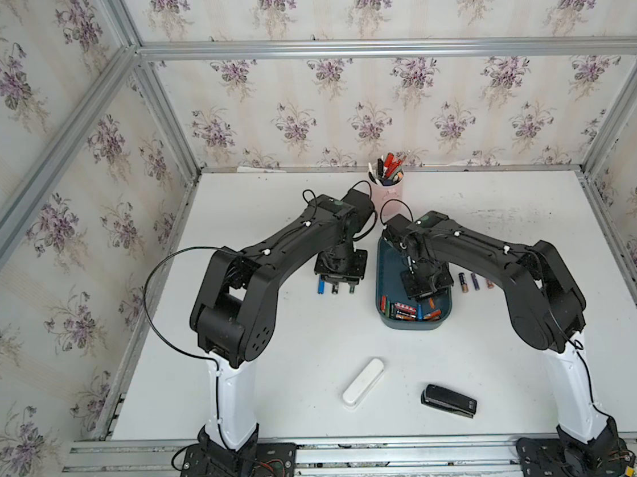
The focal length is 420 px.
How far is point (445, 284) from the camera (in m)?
0.864
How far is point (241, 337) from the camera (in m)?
0.513
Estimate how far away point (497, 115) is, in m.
1.149
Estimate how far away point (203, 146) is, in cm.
120.4
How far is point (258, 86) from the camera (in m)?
1.063
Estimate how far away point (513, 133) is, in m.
1.192
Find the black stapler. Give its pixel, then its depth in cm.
(433, 395), 79.1 cm
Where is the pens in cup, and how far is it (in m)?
(388, 171), 1.086 m
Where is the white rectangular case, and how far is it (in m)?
(354, 393), 0.796 m
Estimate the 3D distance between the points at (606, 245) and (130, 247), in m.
1.174
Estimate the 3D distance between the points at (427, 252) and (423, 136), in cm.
55.0
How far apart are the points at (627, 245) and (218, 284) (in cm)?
105.1
